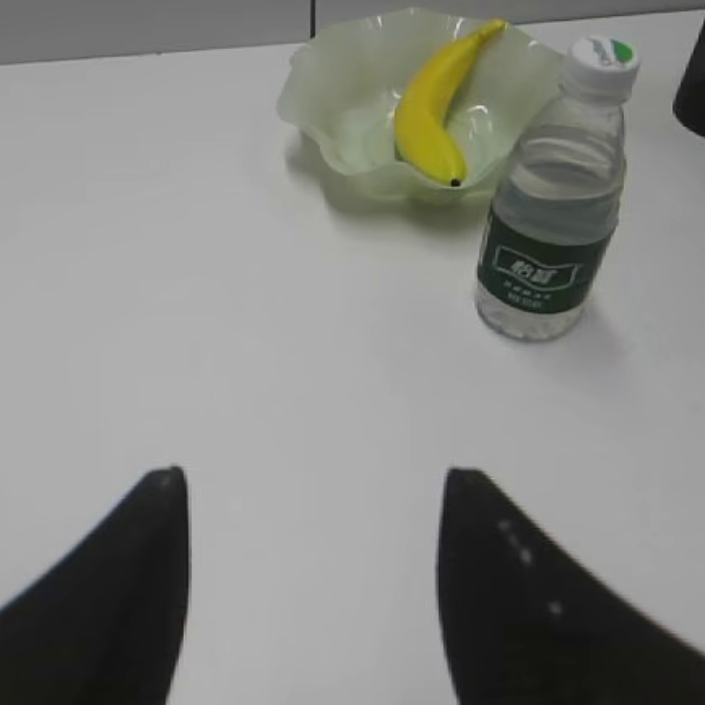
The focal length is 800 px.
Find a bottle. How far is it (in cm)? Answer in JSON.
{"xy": [554, 220], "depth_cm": 39.9}
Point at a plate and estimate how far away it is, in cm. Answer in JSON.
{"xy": [335, 88], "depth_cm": 60.5}
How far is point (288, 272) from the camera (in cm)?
50.7
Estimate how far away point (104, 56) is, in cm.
68.9
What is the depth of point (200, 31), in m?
0.685
